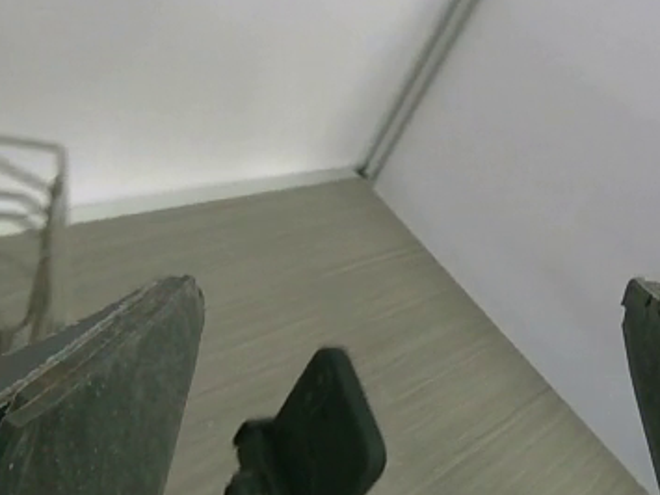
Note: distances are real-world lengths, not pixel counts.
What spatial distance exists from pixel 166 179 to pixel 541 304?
505mm

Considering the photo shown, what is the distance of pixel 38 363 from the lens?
101mm

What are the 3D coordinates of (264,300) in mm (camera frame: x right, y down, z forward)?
(-69, 57, 818)

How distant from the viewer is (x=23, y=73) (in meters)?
0.680

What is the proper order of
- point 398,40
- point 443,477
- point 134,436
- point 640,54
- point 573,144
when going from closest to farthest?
point 134,436 → point 443,477 → point 640,54 → point 573,144 → point 398,40

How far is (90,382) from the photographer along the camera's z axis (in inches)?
4.12

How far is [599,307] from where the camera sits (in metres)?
0.899

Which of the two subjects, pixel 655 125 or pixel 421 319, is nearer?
pixel 655 125

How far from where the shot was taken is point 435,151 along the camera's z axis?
104.8 cm

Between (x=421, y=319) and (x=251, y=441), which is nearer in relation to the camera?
(x=251, y=441)

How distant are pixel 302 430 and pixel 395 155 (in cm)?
75.2

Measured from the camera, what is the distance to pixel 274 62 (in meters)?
0.858

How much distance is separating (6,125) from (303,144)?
0.400 meters

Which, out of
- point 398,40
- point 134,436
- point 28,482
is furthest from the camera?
point 398,40

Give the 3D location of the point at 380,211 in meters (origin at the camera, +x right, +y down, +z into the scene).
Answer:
(0.073, -0.052, 1.040)

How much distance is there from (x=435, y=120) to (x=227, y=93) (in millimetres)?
327

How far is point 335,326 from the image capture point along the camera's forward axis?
2.732 feet

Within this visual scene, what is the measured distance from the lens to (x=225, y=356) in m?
0.742

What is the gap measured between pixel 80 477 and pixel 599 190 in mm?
859

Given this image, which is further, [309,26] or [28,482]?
[309,26]

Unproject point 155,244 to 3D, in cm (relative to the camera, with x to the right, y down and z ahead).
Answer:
(-18.4, -0.4, 81.4)

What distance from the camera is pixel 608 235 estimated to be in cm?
87.3

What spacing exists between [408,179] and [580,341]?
0.350 m
